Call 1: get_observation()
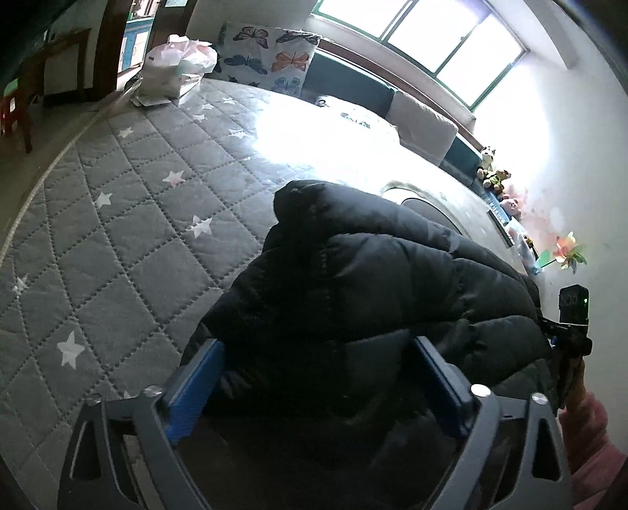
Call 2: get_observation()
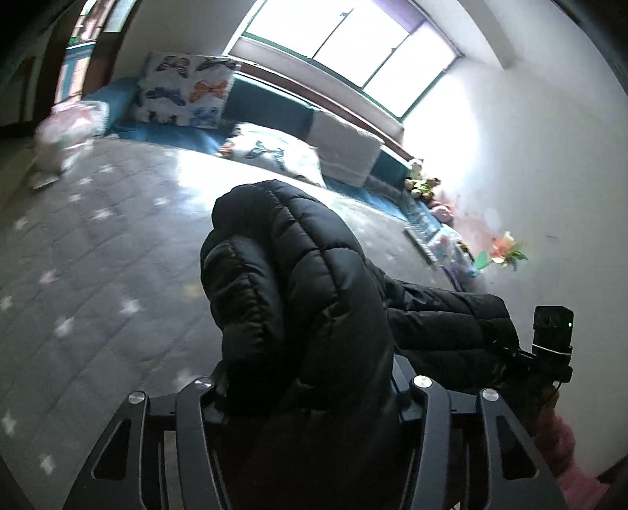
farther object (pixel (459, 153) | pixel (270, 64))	Pixel (459, 153)
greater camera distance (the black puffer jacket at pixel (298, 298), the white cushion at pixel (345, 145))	The white cushion
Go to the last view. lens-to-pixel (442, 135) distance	231.8 cm
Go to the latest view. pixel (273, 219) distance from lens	10.8 cm
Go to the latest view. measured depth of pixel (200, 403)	6.6 cm
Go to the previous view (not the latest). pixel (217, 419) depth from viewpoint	13.8 cm
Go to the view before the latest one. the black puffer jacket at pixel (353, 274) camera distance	13.7 cm
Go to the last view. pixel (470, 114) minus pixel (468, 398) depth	186.0 cm
